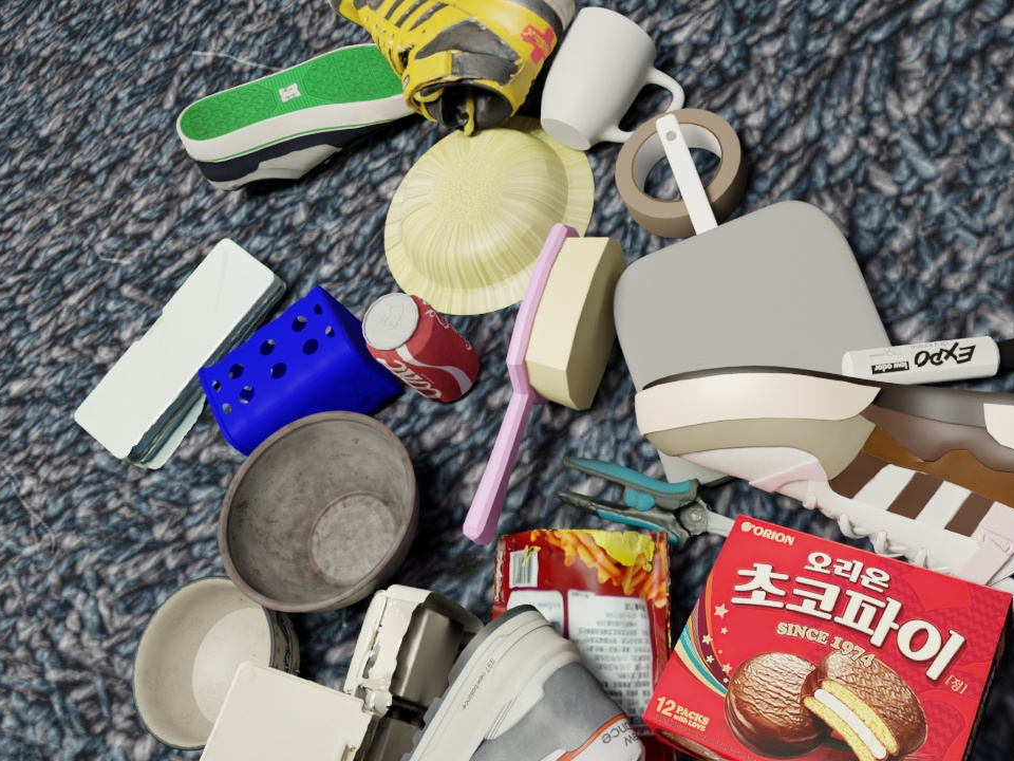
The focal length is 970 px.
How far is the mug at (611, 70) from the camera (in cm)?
75.5
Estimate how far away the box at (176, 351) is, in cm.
81.2
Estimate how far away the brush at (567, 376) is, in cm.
65.9
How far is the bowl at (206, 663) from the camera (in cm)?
68.4
